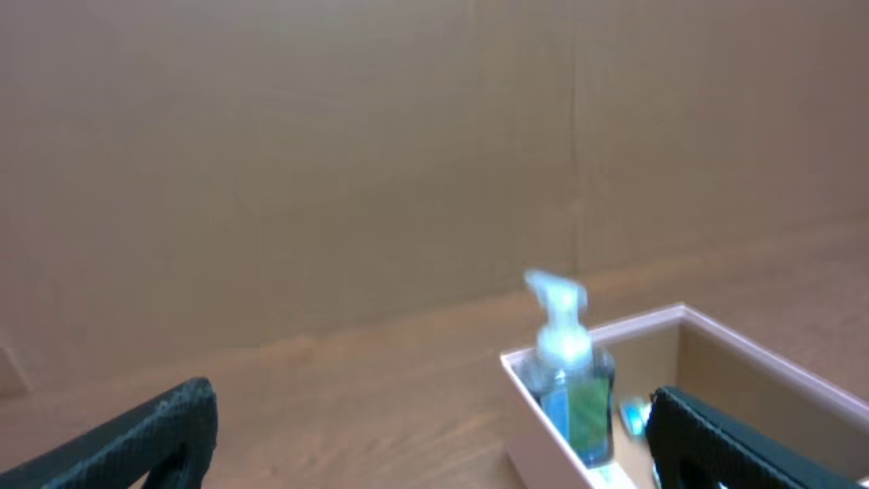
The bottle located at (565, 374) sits 262 millimetres from the gripper's fingertips.
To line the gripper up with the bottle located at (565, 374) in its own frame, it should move 97 millimetres right and 160 millimetres down.
